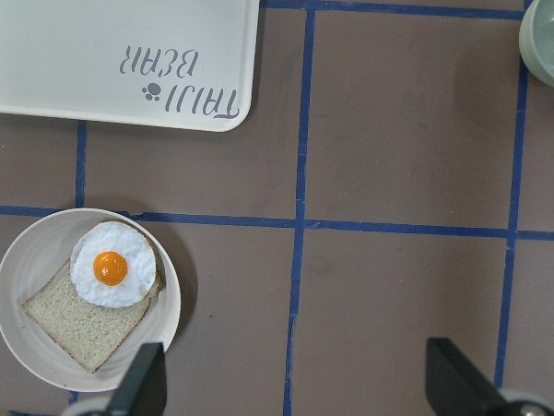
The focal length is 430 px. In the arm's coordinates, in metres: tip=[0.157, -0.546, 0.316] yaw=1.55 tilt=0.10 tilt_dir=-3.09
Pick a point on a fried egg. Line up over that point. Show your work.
Fried egg: pixel (112, 258)
Spot straight below the gripper: (275, 248)
Offset right in the image ≈ -0.171 m
Offset up in the image ≈ -0.004 m
Image right, in the arm's axes = (cos(yaw), sin(yaw)) = (cos(1.55), sin(1.55)) = (0.021, 1.000)
Image up, in the arm's axes = (-sin(yaw), cos(yaw)) = (-1.000, 0.021)
Move = offset right × image right + offset up × image up = -0.171 × (0.021, 1.000) + (-0.004) × (-1.000, 0.021) = (0.000, -0.171) m
Target = tip + move = (0.157, -0.546) + (0.000, -0.171) = (0.157, -0.717) m
Length of the move = √(0.000² + (-0.171)²) = 0.171 m
Already lined up (within 0.02 m)? 0.171 ≥ 0.02, so no
